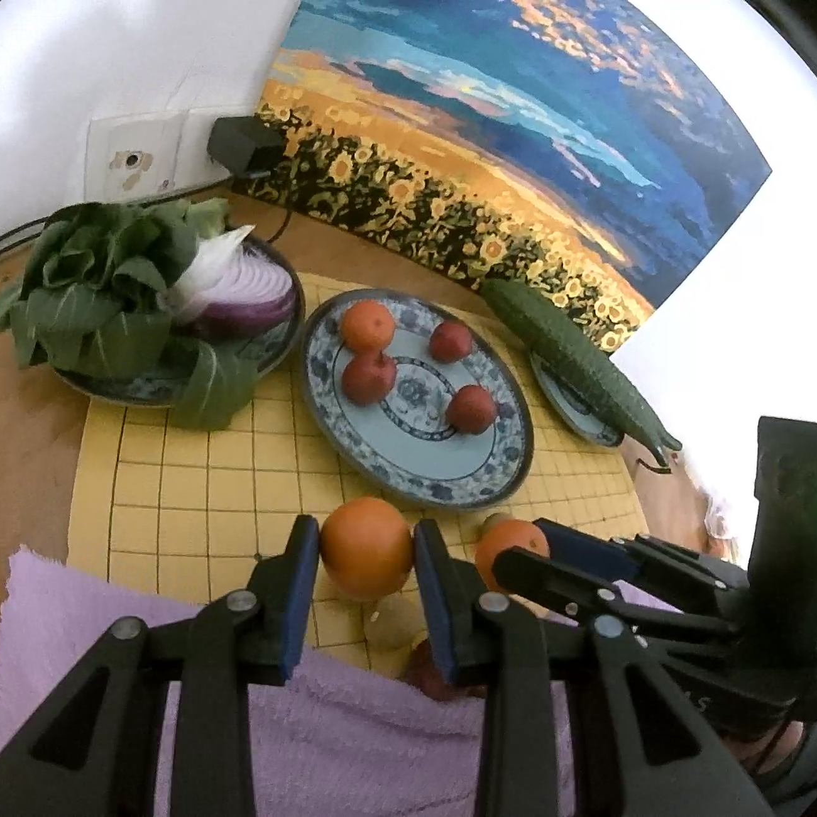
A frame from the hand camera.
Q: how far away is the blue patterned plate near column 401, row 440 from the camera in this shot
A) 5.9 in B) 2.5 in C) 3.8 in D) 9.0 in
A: D
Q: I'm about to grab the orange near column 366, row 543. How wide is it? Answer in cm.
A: 3.0 cm
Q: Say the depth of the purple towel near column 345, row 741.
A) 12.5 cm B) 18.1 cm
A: A
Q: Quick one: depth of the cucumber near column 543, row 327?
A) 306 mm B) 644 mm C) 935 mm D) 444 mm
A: A
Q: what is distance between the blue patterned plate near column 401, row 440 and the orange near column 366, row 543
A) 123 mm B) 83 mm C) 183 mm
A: A
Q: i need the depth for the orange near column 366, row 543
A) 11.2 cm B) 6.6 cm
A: A
